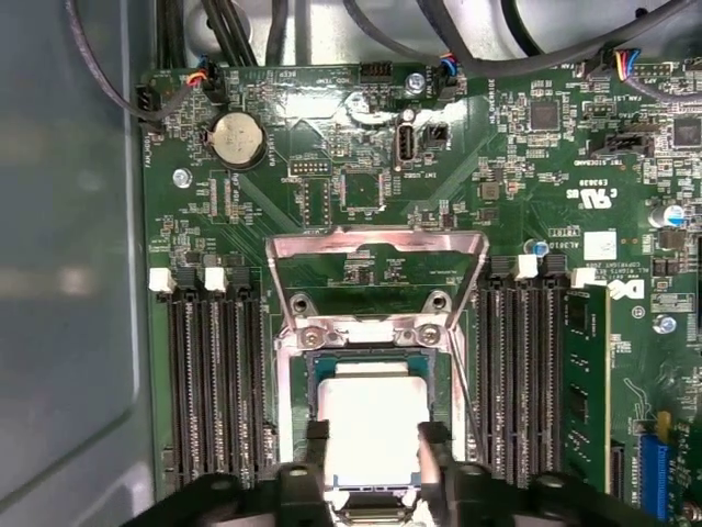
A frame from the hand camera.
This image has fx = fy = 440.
Q1. Looking at this photo, what's the depth of the surface at column 66, row 320? Reply in plain English.
A1. The camera's distance to the surface at column 66, row 320 comes out to 5.1 inches.

Q2. Looking at this photo, what's the depth of the surface at column 154, row 43? Reply in plain English.
A2. The camera's distance to the surface at column 154, row 43 comes out to 7.3 inches.

Q3. Looking at this photo, what's the depth of the surface at column 611, row 70? Reply in plain English.
A3. The camera's distance to the surface at column 611, row 70 comes out to 6.4 inches.

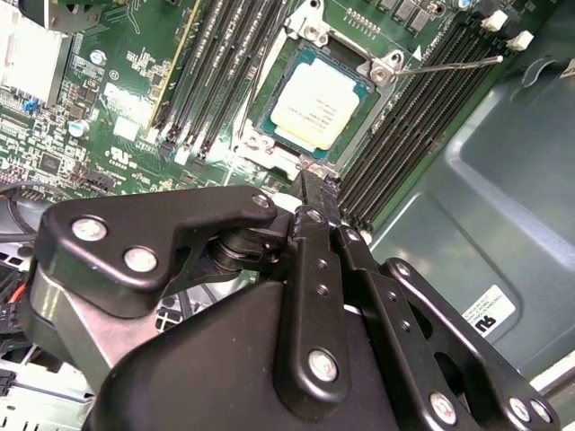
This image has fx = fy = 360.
Q4. Looking at this photo, what's the depth of the surface at column 519, row 81? Reply in plain English.
A4. The camera's distance to the surface at column 519, row 81 comes out to 8.1 inches.

Q5. Looking at this photo, what's the depth of the surface at column 60, row 192? Reply in plain English.
A5. The camera's distance to the surface at column 60, row 192 comes out to 9.4 inches.

Q6. Looking at this photo, what's the depth of the surface at column 35, row 39? Reply in plain English.
A6. The camera's distance to the surface at column 35, row 39 comes out to 7.3 inches.

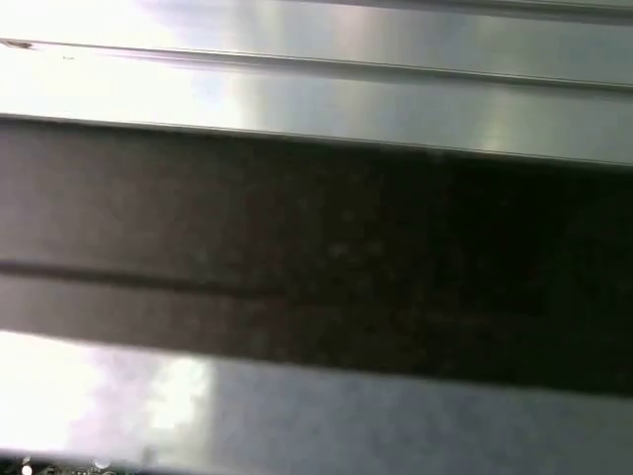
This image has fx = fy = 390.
Q7. Looking at this photo, what's the depth of the surface at column 0, row 298? Reply in plain English.
A7. The camera's distance to the surface at column 0, row 298 comes out to 7.2 inches.

